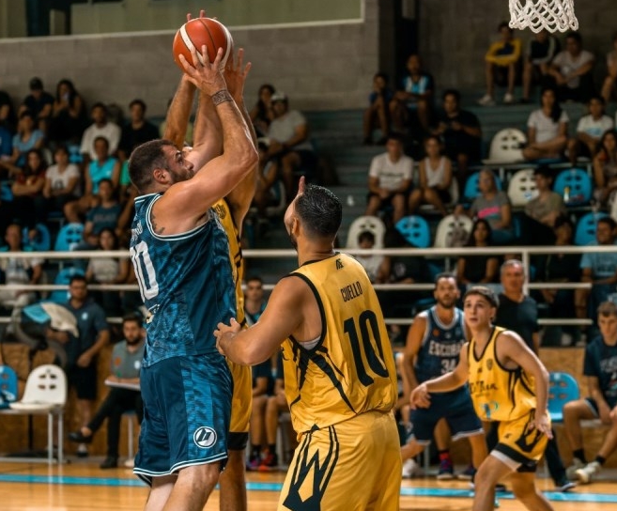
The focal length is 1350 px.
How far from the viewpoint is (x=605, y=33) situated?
16.3 m

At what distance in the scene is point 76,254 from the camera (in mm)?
13114

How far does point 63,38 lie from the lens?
17749 millimetres

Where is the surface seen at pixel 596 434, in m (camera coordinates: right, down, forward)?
(2.48, 1.54, 11.62)

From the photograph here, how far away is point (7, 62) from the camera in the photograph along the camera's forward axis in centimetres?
1792

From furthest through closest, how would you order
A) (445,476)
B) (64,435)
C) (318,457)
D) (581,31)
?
(581,31), (64,435), (445,476), (318,457)

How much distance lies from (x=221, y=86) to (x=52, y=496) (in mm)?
6098

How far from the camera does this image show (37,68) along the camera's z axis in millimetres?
17781

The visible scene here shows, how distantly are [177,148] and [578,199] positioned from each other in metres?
8.66

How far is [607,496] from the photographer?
1020 cm

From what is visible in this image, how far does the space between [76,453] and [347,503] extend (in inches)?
349

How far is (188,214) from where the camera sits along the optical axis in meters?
5.09

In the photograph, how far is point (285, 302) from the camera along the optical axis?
470cm

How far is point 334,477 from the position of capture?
184 inches

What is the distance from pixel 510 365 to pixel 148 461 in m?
3.23

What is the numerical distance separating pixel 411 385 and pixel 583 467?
5.18 feet

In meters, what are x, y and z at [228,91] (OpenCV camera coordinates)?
(-0.31, -0.64, 5.27)

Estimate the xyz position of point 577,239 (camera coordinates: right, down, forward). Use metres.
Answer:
(2.60, -0.16, 13.04)

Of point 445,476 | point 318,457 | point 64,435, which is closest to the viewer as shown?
point 318,457

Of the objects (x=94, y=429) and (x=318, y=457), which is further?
(x=94, y=429)

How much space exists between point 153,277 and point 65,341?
7.79 meters

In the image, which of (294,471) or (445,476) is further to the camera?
(445,476)

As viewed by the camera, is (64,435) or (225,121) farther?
(64,435)
